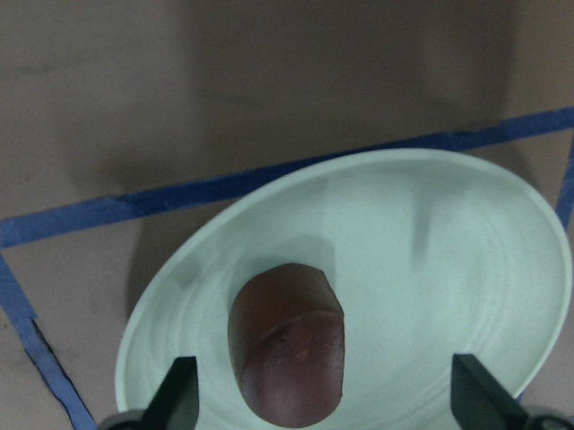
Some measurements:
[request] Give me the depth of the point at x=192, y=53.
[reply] Maybe 0.128 metres.
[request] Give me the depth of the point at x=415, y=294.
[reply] Maybe 0.197 metres.
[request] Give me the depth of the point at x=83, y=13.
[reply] Maybe 0.117 metres.
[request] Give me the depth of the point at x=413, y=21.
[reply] Maybe 0.138 metres.
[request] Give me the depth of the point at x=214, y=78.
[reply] Maybe 0.133 metres.
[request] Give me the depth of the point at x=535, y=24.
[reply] Maybe 0.148 metres.
